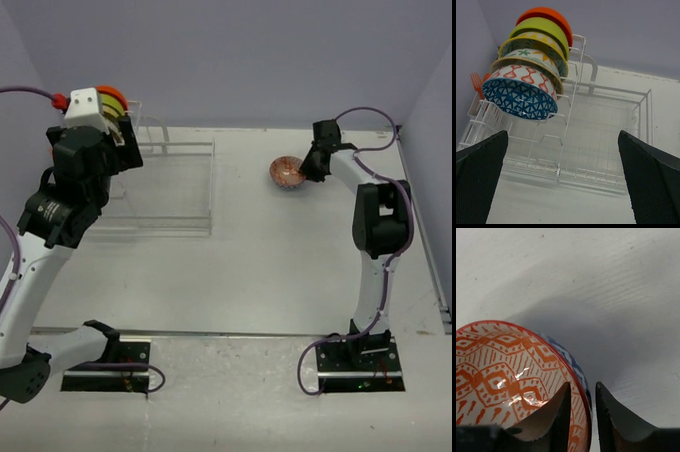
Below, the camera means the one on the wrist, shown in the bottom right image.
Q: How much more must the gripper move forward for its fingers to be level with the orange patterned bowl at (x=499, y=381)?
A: 0.7 in.
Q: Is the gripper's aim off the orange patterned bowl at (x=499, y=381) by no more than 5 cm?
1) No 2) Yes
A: 1)
